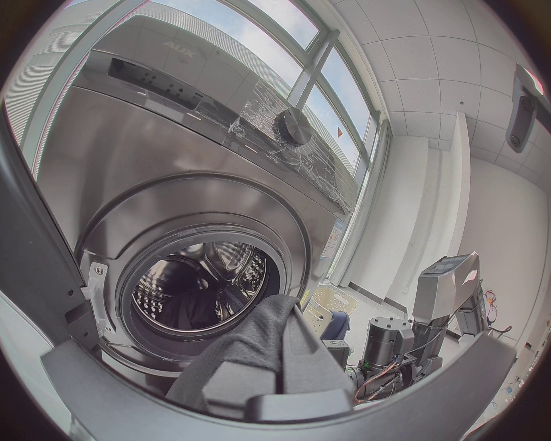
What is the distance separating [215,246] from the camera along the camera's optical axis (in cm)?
49.5

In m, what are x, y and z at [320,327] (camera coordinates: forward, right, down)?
(0.583, 0.213, 0.504)

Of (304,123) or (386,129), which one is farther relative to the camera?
(386,129)

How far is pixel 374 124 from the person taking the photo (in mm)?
1838

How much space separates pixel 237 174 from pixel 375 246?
92.79 inches

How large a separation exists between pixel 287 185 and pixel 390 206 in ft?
7.878

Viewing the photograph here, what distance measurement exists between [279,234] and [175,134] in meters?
0.217

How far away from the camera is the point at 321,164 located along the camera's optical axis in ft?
0.873

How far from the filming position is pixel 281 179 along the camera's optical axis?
0.223m

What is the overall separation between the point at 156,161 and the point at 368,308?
7.840ft

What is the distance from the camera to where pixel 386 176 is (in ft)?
6.607

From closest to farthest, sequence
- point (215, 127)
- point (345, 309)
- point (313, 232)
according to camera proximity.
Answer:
point (215, 127), point (313, 232), point (345, 309)

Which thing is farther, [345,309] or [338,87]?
[338,87]

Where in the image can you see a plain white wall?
(504, 229)

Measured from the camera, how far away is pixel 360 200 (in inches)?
76.95

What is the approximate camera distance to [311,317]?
63.2 centimetres

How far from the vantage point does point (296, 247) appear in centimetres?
30.7

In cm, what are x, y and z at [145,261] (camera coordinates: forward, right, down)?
(14.2, -15.8, 5.1)
